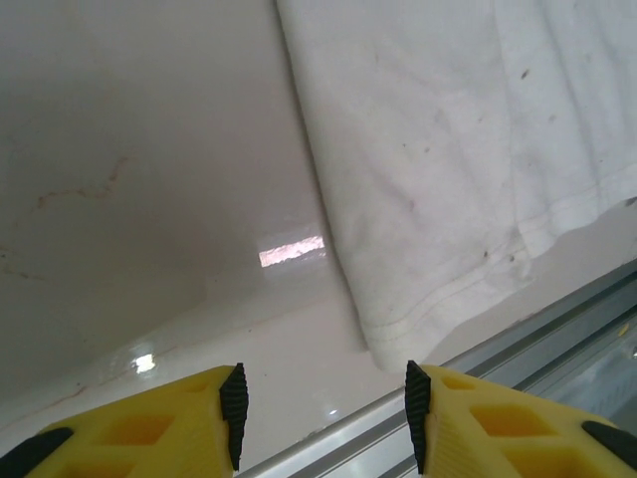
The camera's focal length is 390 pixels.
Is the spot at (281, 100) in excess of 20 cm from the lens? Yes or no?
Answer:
No.
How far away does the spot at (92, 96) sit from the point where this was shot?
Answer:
8.7 cm.
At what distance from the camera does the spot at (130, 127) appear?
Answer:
9.2 cm.
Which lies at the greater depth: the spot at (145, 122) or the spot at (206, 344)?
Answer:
The spot at (206, 344).
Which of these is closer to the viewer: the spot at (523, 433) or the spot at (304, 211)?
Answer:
The spot at (523, 433).
